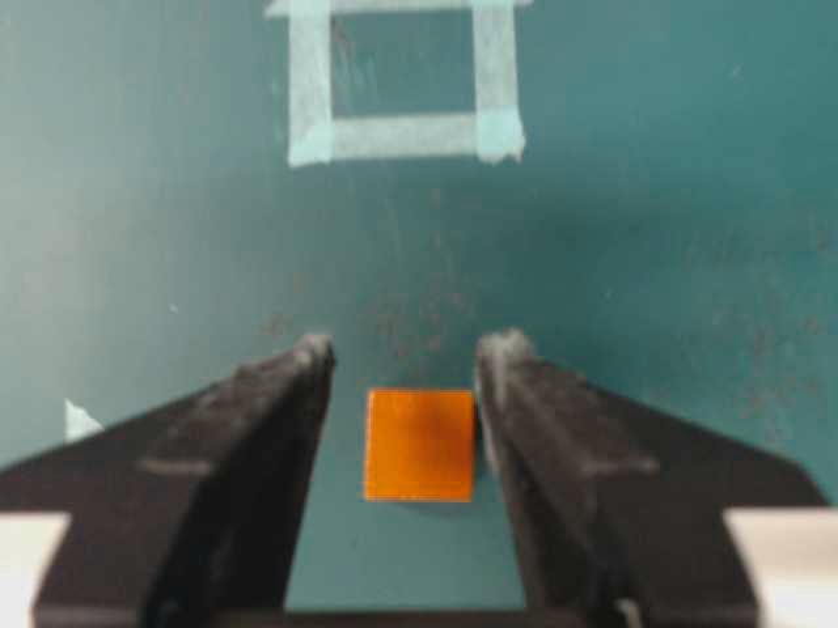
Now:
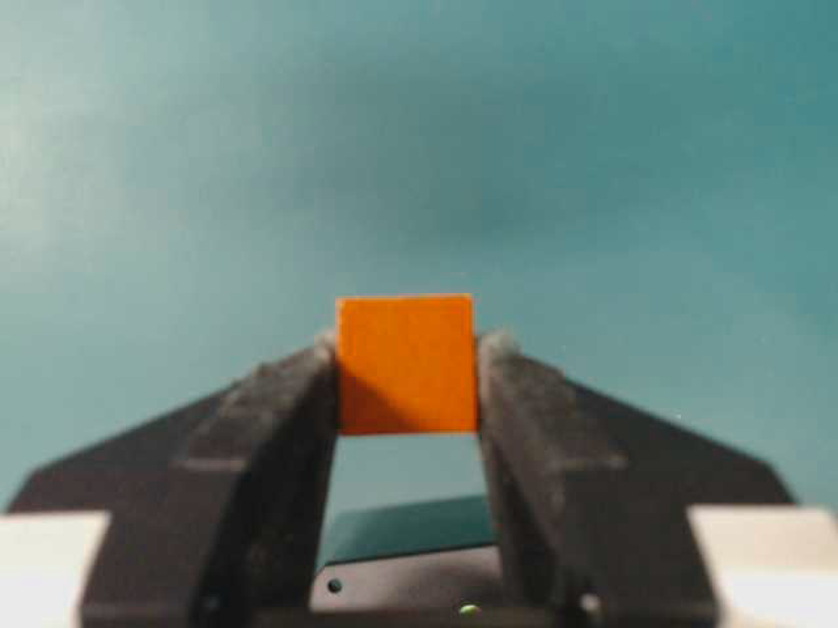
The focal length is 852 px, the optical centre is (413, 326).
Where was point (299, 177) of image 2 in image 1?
out of view
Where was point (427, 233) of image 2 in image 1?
out of view
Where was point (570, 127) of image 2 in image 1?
out of view
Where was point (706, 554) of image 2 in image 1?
on the gripper
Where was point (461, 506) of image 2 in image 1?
out of view
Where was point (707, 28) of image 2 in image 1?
out of view
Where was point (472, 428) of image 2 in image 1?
moved
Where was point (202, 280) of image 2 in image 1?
out of view
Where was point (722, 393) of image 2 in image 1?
out of view
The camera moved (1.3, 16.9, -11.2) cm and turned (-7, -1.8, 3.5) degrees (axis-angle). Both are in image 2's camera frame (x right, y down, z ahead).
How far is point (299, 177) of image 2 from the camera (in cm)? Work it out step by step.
In image 1: out of view, so can't triangulate
Depth ≈ 32.9 cm
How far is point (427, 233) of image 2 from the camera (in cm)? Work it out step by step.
In image 1: out of view, so can't triangulate
Depth ≈ 32.4 cm
